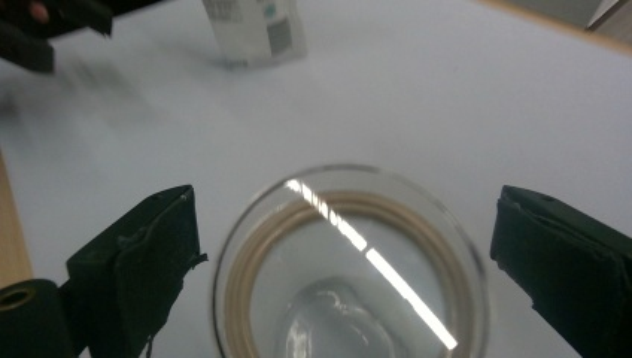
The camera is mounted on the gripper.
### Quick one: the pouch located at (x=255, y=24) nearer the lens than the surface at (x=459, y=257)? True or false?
false

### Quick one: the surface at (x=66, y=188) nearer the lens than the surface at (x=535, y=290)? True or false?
false

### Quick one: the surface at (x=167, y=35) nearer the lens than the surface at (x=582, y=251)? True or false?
false

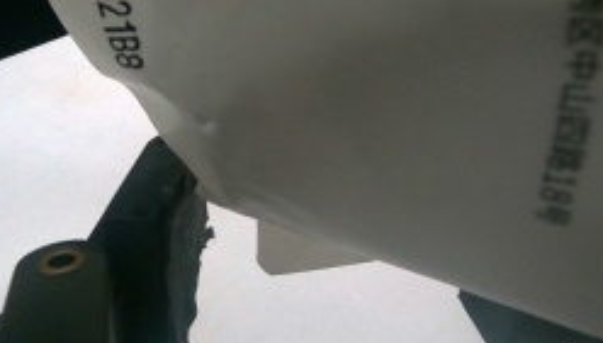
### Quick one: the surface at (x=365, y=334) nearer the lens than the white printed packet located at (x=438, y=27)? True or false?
false

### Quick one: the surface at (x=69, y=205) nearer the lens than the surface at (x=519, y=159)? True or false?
false

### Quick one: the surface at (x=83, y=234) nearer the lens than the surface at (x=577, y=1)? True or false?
false

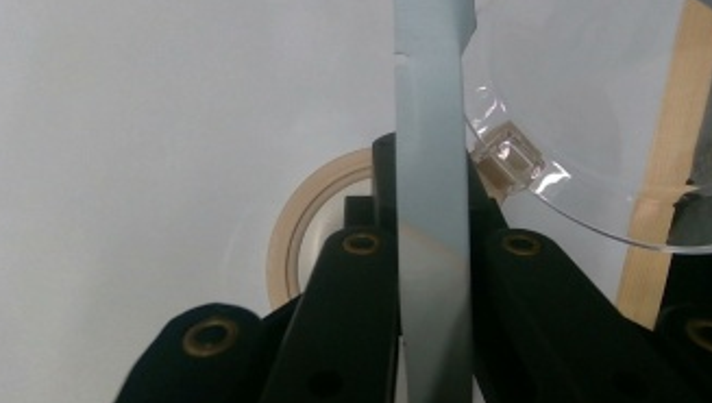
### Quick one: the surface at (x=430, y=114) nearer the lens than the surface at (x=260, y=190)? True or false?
true

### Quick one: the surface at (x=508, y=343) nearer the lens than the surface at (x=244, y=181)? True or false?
true

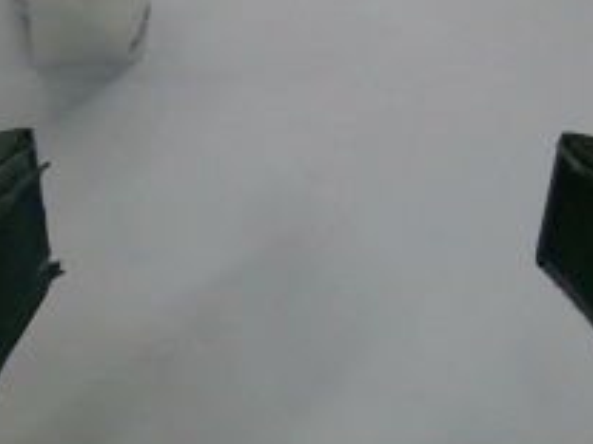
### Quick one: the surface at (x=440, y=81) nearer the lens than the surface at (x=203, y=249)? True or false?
false

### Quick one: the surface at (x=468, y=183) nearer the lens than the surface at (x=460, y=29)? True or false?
true

